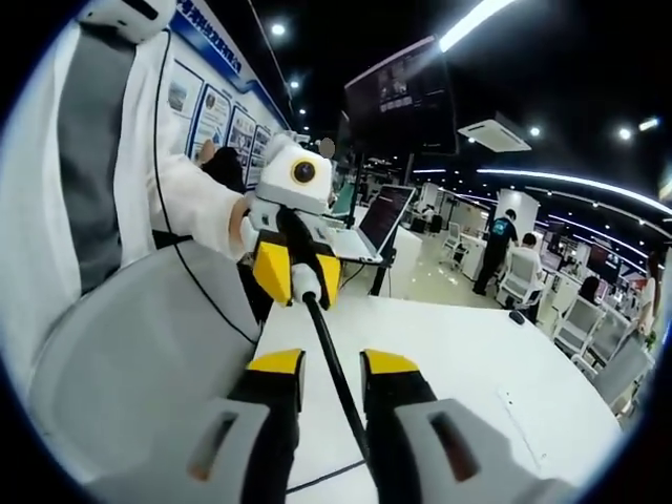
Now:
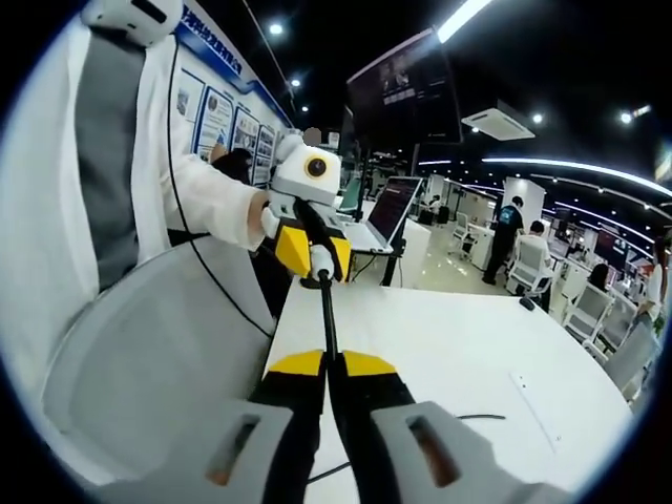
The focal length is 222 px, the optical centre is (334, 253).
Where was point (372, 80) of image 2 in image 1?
[370, 86]
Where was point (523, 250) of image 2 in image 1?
[515, 262]
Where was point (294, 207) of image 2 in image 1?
[277, 217]
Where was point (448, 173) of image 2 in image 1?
[443, 182]
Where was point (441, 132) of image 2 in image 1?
[436, 143]
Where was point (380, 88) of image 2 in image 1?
[378, 95]
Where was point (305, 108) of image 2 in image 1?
[302, 111]
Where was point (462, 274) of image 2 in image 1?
[452, 284]
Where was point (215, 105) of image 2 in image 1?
[213, 103]
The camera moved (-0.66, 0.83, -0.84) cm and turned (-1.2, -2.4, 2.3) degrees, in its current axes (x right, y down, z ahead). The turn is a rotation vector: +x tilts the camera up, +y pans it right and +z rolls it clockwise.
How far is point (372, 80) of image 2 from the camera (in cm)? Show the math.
Match in image 1: (370, 86)
Lens distortion: too large to triangulate
Estimated depth ≈ 66.6 cm
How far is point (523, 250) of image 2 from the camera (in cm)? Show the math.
Match in image 1: (515, 262)
Lens distortion: too large to triangulate
Estimated depth ≈ 198.8 cm
